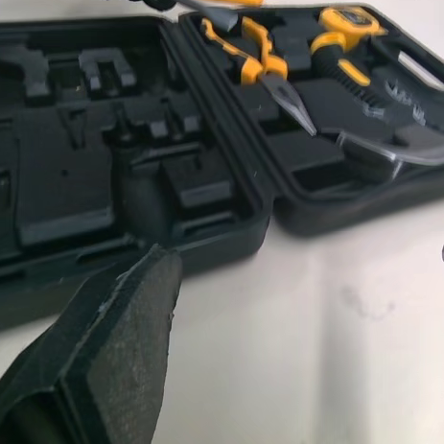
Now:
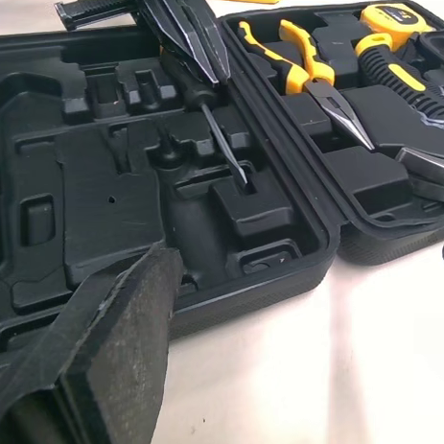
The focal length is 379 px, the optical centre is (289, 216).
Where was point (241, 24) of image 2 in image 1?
[203, 20]
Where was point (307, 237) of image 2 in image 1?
[246, 208]
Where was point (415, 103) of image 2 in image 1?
[360, 95]
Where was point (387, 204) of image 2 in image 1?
[325, 183]
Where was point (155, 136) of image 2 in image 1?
[112, 118]
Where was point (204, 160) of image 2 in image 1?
[158, 141]
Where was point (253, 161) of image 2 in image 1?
[203, 142]
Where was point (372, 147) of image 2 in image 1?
[314, 132]
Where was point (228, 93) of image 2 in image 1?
[185, 81]
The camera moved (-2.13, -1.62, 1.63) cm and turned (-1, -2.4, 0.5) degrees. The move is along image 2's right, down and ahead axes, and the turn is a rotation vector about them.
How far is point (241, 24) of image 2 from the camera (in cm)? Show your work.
Match in image 1: (203, 20)
Lens distortion: small
With the camera's turn undone = (203, 20) rotated by (1, 2.4, -0.5) degrees = (217, 14)
Disparity in x = 217 - 241 = -24 px
Pixels from centre = 217 - 289 = -72 px
Depth = (focal length * move right - pixels from centre * move ahead) / disparity = (379 * (-2.13) - (-72) * 1.63) / (-24) = (-807.27 - (-117.36)) / (-24) = -689.91 / (-24) = 28.7 cm
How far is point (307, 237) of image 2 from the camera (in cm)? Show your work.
Match in image 1: (246, 208)
Lens distortion: small
With the camera's turn undone = (246, 208) rotated by (1, 2.4, -0.5) degrees = (262, 202)
Disparity in x = 262 - 307 = -45 px
Pixels from centre = 262 - 289 = -27 px
Depth = (focal length * move right - pixels from centre * move ahead) / disparity = (379 * (-2.13) - (-27) * 1.63) / (-45) = (-807.27 - (-44.01)) / (-45) = -763.26 / (-45) = 17.0 cm
